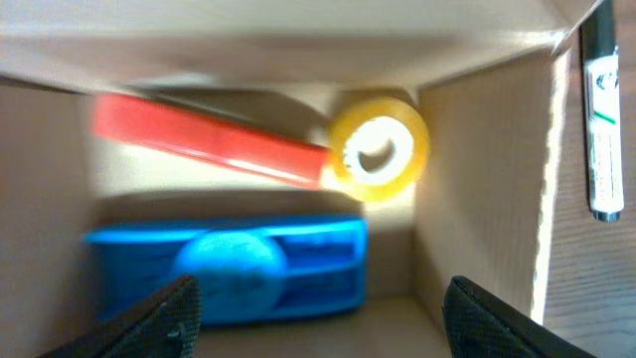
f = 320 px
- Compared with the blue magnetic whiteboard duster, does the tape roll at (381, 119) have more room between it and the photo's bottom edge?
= yes
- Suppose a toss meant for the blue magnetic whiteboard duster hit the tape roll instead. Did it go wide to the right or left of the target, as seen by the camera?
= right
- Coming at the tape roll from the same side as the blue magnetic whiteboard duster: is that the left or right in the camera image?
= left
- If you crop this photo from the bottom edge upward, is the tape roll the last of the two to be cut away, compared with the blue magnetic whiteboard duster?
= yes
